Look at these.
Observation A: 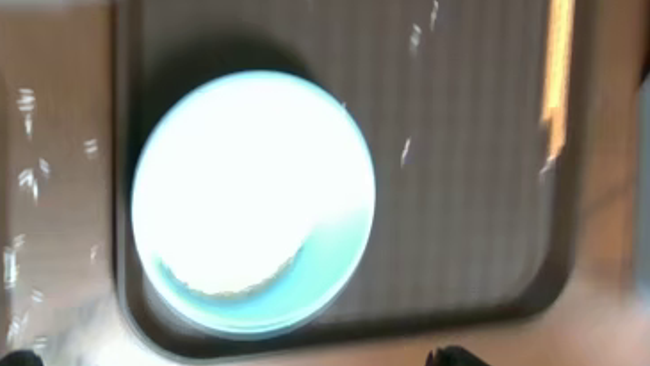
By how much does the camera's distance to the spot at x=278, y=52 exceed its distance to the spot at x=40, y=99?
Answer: Just about 4.9 cm.
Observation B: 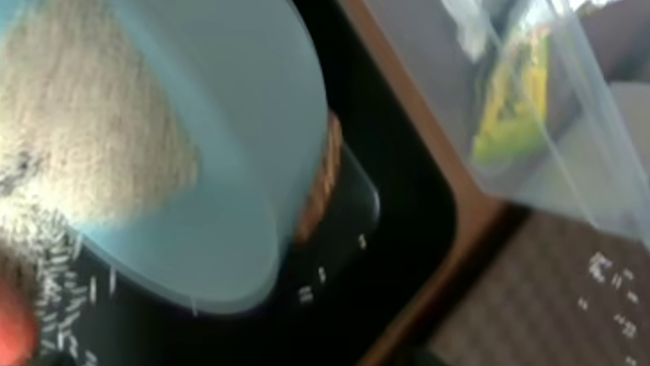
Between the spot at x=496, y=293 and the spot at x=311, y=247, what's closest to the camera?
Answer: The nearer one is the spot at x=311, y=247.
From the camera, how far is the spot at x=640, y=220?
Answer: That's 24.3 cm.
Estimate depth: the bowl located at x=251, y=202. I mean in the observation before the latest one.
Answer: About 30.3 cm from the camera.
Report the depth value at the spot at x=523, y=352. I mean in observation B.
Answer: Estimated at 37.3 cm.
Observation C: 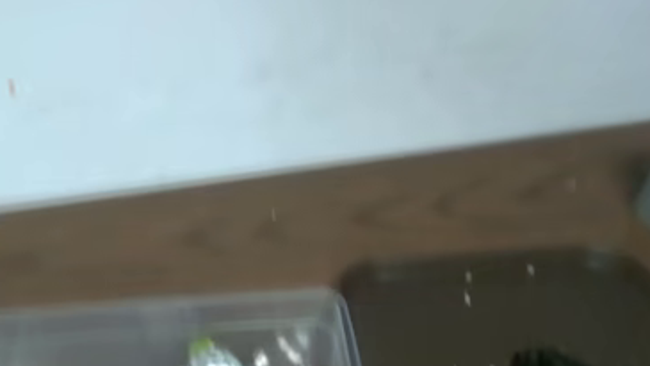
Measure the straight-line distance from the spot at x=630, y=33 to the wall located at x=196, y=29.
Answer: 50.8 cm or so.
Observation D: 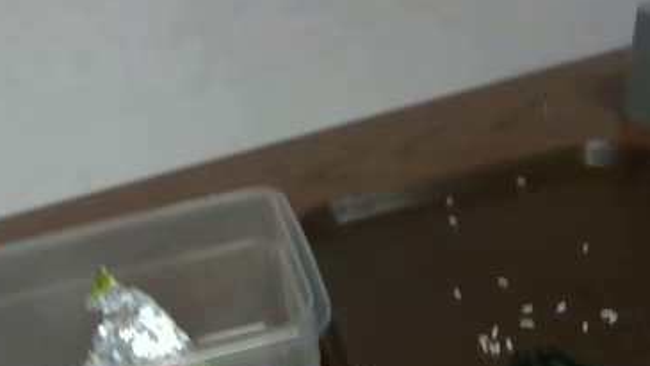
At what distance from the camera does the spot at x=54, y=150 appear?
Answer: Roughly 56.7 cm.
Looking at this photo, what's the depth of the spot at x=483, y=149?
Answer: Approximately 57.0 cm.
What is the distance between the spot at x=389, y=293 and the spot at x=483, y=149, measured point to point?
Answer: Approximately 22.9 cm.
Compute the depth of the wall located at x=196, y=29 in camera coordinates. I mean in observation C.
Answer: Roughly 60.1 cm.
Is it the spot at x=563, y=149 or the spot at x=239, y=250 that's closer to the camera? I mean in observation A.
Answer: The spot at x=239, y=250, I think.
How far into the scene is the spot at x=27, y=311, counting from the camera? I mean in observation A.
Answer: It's roughly 27.4 cm from the lens.
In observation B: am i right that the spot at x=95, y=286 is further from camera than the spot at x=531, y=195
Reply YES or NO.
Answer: NO
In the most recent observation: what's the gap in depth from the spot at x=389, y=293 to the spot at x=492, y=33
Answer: The spot at x=492, y=33 is farther by 28.8 cm.
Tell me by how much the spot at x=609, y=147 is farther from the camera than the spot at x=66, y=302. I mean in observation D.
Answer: Something like 17.1 cm.
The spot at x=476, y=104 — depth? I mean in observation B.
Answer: Depth: 30.9 cm.
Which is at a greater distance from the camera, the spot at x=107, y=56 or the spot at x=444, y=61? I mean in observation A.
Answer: Farther: the spot at x=444, y=61
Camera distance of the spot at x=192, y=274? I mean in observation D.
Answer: Somewhere near 35.5 cm.
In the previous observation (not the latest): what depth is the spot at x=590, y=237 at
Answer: The spot at x=590, y=237 sits about 65.4 cm away.
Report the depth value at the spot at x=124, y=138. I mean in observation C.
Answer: 65.8 cm.
